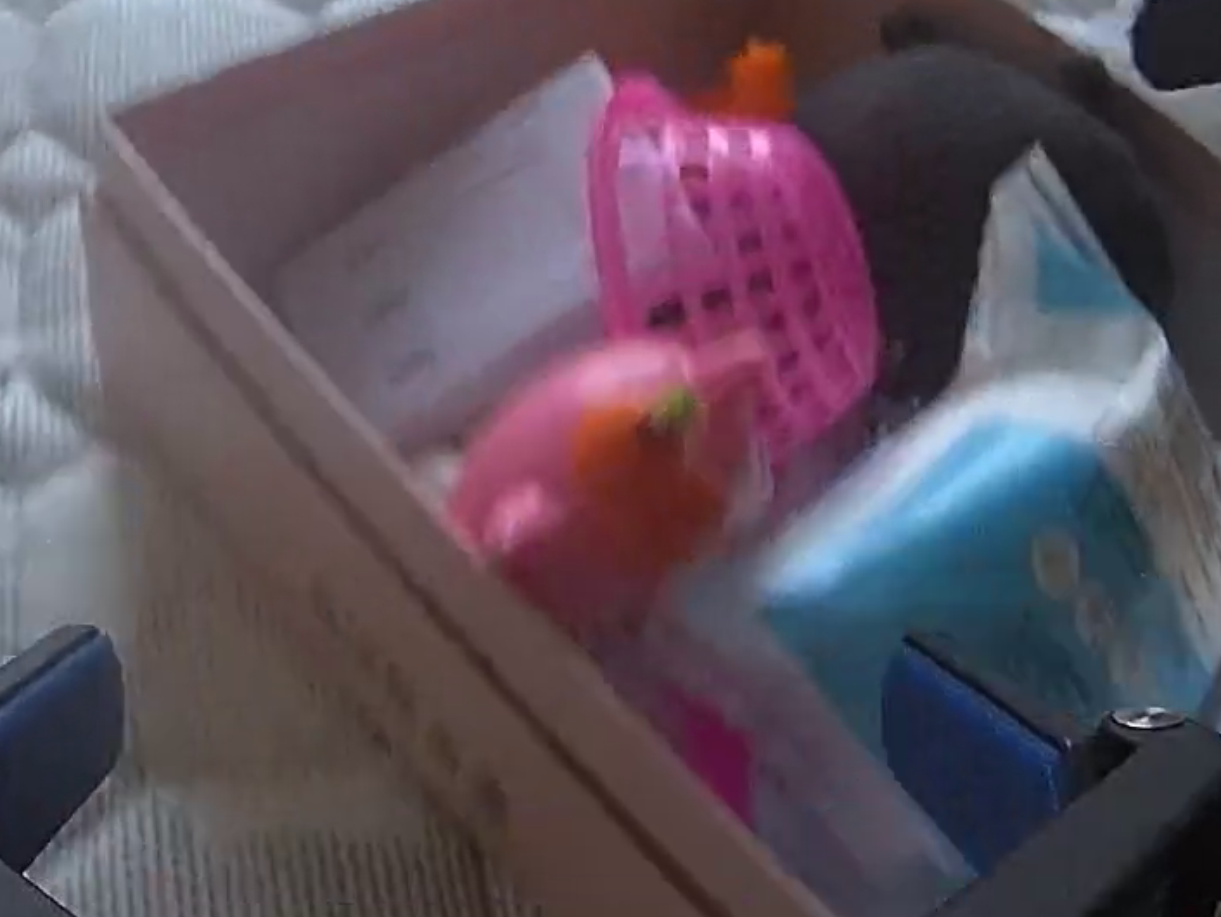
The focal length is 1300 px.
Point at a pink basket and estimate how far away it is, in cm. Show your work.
Pixel: (735, 244)
Opposite edges: (593, 129), (871, 391)
Size in pixels = sqrt((871 - 593)^2 + (391 - 129)^2) = 382 px
Actual size: about 6.4 cm
Distance from the camera = focal length * actual size / size in pixels = 1300 * 6.4 / 382 = 21.8 cm
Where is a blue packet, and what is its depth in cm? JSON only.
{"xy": [1012, 554], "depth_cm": 16.8}
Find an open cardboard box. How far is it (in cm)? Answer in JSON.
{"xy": [319, 502], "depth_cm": 18.1}
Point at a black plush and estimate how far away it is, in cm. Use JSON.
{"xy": [941, 175], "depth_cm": 22.9}
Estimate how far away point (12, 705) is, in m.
0.114
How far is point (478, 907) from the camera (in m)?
0.188
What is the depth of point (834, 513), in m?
0.174
